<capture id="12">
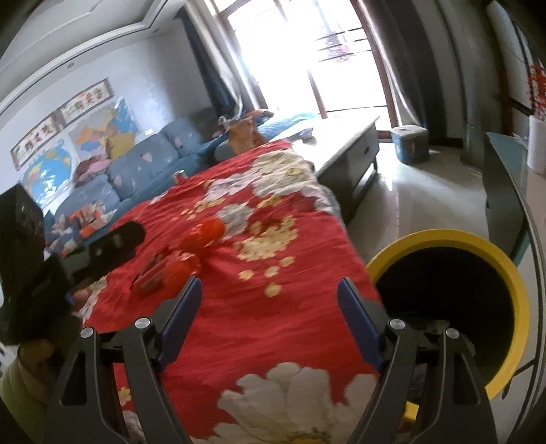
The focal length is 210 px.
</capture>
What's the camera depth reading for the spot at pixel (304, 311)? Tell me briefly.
Roughly 0.18 m.
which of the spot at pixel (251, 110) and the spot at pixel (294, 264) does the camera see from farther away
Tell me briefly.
The spot at pixel (251, 110) is deeper.
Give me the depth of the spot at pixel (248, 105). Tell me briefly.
About 2.47 m from the camera.
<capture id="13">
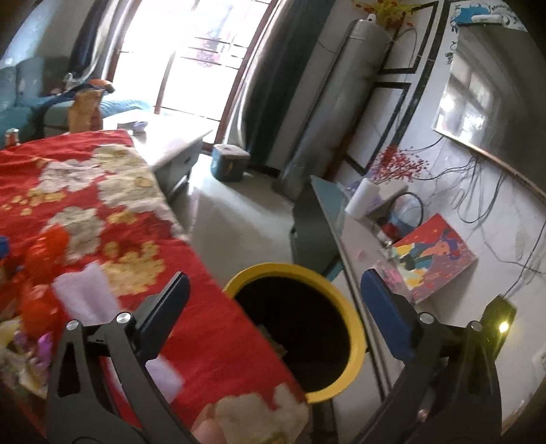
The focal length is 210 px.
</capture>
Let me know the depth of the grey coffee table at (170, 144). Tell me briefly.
0.93 m from the camera.
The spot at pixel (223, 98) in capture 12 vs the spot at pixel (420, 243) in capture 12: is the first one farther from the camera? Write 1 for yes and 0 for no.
1
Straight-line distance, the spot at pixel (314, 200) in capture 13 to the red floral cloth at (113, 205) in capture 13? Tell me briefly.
I get 0.95 m.
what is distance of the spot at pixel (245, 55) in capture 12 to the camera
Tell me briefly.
The spot at pixel (245, 55) in capture 12 sits about 2.11 m away.
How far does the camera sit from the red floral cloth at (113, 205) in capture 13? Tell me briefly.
0.25 m, roughly.
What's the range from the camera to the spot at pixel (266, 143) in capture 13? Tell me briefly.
1.89 m.
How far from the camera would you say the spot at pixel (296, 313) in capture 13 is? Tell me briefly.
0.44 m, roughly.
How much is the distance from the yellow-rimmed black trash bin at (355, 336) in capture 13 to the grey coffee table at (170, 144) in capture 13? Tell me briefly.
That's roughly 1.08 m.
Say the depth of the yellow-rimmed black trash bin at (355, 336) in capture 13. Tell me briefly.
0.32 m from the camera.
